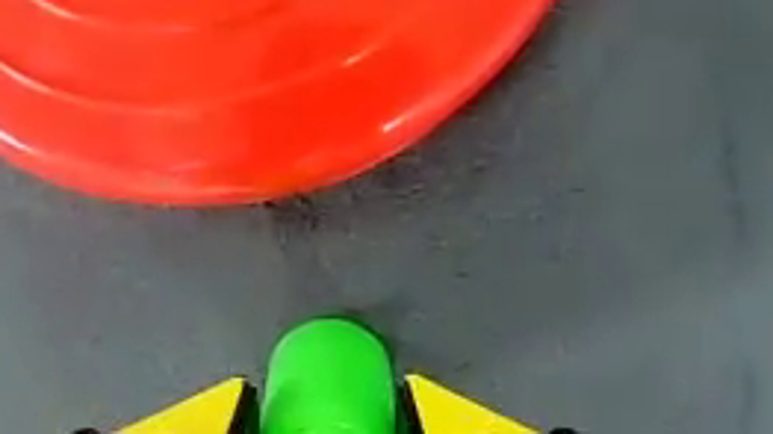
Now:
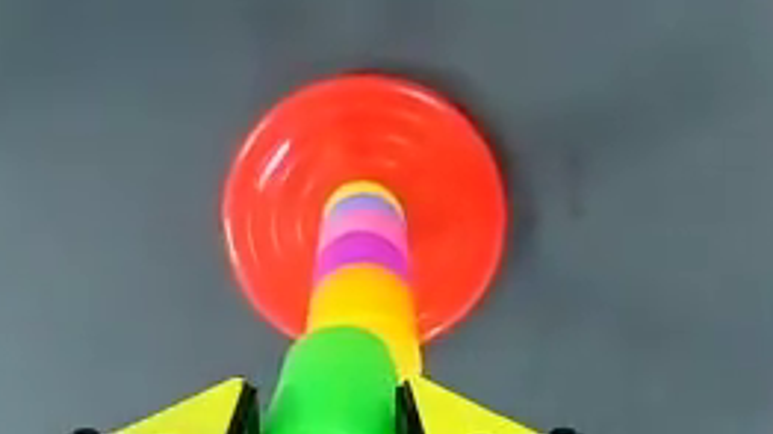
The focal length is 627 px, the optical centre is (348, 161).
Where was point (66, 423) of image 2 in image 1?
out of view
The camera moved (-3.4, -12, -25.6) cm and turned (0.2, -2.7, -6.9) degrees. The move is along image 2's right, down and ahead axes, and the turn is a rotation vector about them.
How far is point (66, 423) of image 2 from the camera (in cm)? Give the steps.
Match in image 1: out of view, so can't triangulate
Depth by eye: about 40.9 cm
